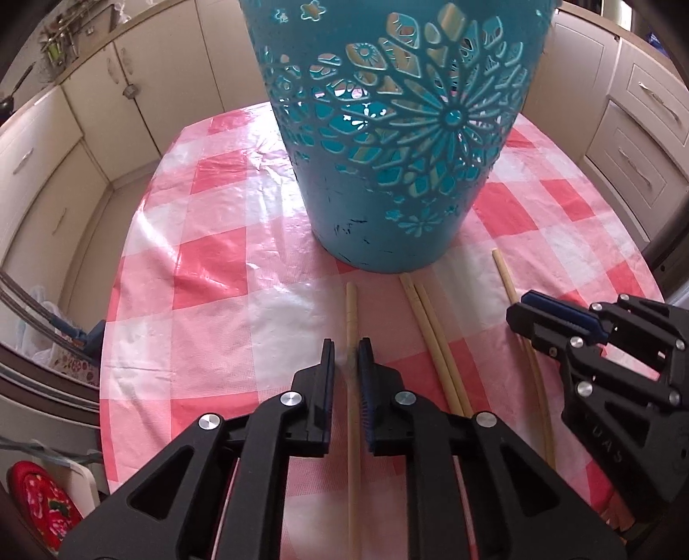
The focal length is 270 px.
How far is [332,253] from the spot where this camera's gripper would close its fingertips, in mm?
57

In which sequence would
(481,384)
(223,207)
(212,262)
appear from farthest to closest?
(223,207), (212,262), (481,384)

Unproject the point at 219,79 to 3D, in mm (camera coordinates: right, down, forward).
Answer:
(-476, -775, 722)

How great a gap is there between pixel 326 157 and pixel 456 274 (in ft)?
0.342

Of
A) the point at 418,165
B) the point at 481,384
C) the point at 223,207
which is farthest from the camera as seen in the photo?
the point at 223,207

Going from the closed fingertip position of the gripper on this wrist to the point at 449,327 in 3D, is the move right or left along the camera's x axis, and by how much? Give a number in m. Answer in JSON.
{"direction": "right", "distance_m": 0.057}

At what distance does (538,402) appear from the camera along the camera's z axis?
4.12 inches

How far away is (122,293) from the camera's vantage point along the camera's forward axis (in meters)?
0.147

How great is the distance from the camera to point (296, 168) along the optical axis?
4.38 inches

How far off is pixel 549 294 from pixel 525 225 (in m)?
0.061

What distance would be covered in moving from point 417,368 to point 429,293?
0.044 meters

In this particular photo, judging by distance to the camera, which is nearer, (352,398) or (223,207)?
(352,398)

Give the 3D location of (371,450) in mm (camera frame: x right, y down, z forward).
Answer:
(9, 51, 68)

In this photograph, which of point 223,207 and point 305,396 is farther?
point 223,207

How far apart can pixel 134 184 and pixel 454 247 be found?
1.445m

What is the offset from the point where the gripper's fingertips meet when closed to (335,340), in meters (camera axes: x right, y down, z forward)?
(-0.004, -0.004, 0.002)

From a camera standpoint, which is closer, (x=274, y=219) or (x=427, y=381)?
(x=427, y=381)

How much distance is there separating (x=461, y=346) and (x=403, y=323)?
0.113 ft

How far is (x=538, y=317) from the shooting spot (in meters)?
0.104

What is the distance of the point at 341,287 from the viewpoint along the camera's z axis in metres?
0.149

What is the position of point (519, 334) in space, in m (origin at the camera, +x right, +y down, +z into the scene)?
(0.098, 0.030, 0.121)

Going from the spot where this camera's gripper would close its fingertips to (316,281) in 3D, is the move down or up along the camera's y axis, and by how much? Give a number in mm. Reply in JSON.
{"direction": "up", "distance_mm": 34}

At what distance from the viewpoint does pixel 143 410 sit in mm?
107

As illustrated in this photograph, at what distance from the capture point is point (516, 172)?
0.666ft

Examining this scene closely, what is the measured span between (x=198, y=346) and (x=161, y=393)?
0.124 ft

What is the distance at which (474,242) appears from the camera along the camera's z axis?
0.161 m

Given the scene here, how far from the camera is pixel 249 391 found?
118 millimetres
